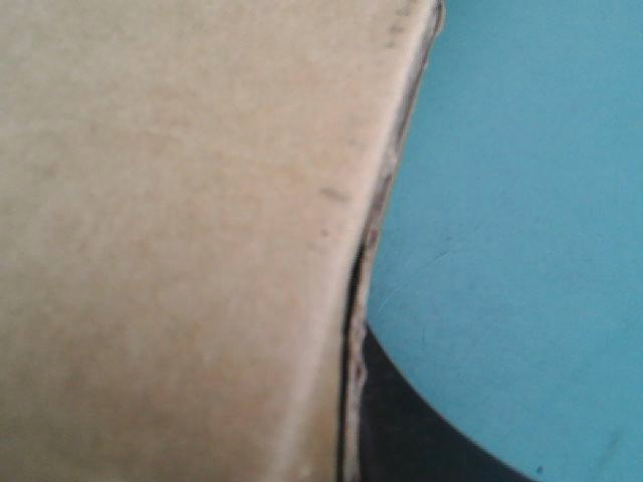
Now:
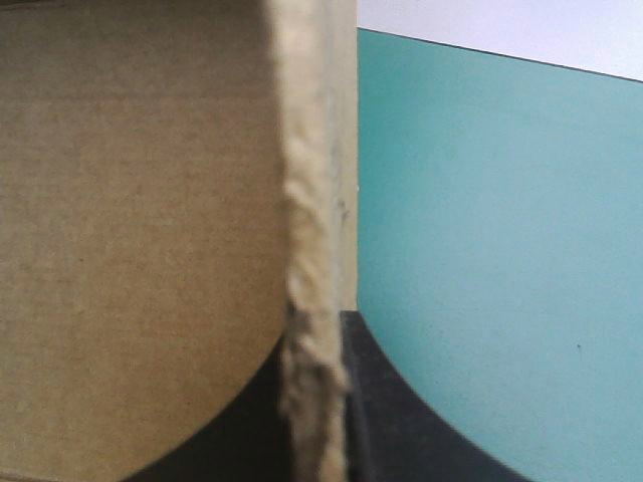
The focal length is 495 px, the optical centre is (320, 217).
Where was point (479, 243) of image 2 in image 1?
[555, 35]
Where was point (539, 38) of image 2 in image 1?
out of view
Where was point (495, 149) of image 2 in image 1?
out of view
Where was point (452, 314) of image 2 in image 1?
[507, 106]
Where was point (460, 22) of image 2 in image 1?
out of view
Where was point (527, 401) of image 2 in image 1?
[575, 209]
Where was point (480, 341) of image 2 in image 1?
[534, 139]
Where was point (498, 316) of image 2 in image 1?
[561, 117]
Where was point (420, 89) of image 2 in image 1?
out of view
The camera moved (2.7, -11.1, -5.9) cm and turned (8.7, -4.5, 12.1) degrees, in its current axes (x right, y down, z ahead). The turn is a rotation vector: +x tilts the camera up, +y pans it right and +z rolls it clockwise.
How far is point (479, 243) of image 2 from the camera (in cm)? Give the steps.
Same point in image 1: (555, 35)
Lens distortion: small
Corrected for the turn = (555, 35) rotated by (-8.7, 4.5, -12.1) degrees = (555, 63)
Disparity in y = 63 - 243 = -180 px
Pixels from centre = 63 - 217 = -154 px
Depth = (focal length * move down - pixels from centre * move ahead) / disparity = (495 * (-11.1) - (-154) * (-5.9)) / (-180) = (-5494.5 - 908.6) / (-180) = -6403.1 / (-180) = 35.6 cm
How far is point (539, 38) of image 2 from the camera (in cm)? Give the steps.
Same point in image 1: out of view, so can't triangulate
Estimated depth: about 42.0 cm
